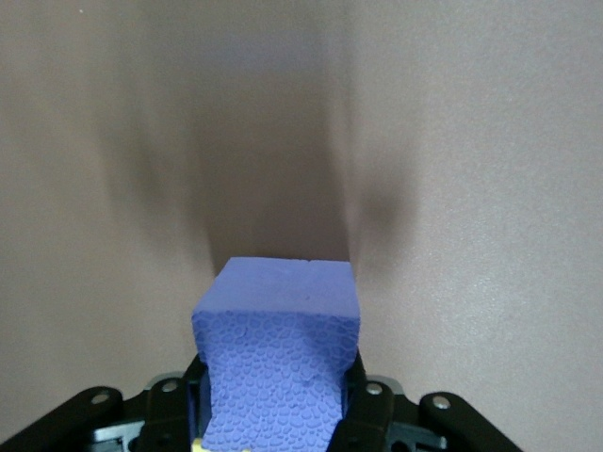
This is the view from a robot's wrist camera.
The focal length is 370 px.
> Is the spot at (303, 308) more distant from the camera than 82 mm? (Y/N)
Y
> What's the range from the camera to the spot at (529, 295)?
~163 mm
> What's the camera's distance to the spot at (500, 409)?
~183 mm
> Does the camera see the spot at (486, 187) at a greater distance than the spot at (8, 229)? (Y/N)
N
